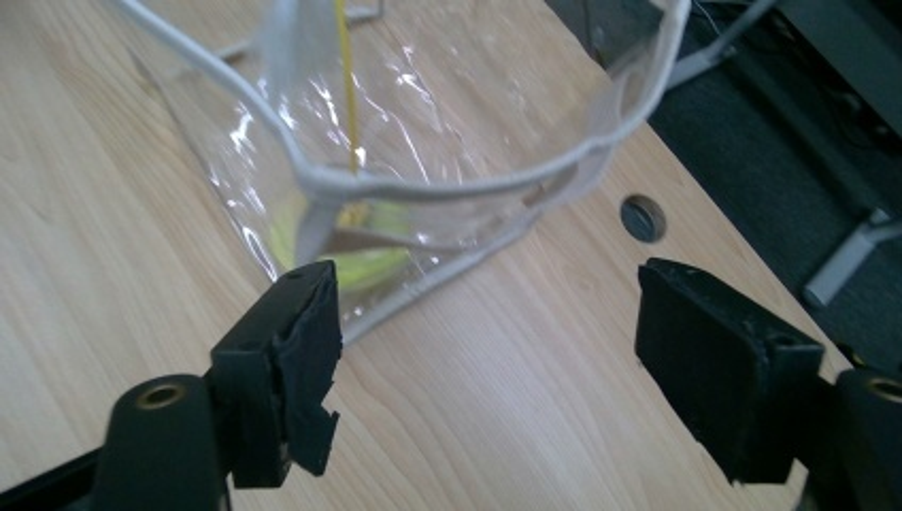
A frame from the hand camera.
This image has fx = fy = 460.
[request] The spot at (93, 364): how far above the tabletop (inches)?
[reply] 0.0 inches
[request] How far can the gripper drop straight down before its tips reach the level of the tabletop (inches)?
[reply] 8.8 inches
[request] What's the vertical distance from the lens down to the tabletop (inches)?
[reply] 12.8 inches
